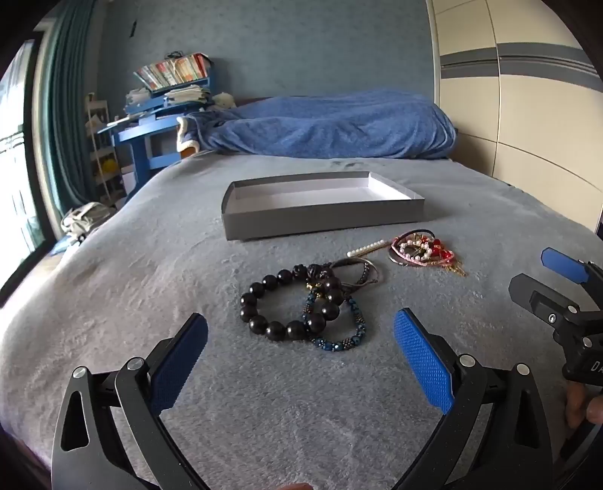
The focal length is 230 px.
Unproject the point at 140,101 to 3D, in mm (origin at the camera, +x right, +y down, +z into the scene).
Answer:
(-1262, -1153, 1207)

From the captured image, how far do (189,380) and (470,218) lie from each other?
46.9cm

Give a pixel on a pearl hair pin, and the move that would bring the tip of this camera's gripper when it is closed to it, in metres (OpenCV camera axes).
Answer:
[368, 249], offset (0.076, -0.034, 0.127)

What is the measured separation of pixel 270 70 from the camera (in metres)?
1.39

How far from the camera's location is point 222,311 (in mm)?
183

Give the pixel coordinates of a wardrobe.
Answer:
[528,113]

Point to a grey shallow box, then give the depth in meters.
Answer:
(324, 219), 0.288 meters

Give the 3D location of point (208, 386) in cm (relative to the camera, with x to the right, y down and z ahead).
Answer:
(-5.9, 8.7, 12.0)

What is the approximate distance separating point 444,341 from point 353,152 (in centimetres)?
101.7

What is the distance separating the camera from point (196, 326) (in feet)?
0.31

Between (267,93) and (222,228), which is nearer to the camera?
(222,228)

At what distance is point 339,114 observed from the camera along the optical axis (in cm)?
102.9

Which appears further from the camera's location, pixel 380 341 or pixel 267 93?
pixel 267 93

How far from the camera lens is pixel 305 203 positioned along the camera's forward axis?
0.40 m

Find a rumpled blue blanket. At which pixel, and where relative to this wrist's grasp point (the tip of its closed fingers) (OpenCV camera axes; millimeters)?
(339, 124), offset (178, -611, 830)

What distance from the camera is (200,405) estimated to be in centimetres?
10.7

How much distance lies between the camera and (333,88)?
59.21 inches

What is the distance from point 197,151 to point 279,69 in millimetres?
1084

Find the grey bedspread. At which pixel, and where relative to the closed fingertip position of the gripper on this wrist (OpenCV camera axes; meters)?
[151,271], offset (-0.176, -0.008, 0.100)

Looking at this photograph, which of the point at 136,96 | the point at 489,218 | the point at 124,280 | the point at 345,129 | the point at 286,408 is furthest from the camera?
the point at 136,96

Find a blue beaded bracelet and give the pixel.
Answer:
(341,345)

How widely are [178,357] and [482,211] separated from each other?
0.54 m

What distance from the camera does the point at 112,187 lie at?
151.1cm
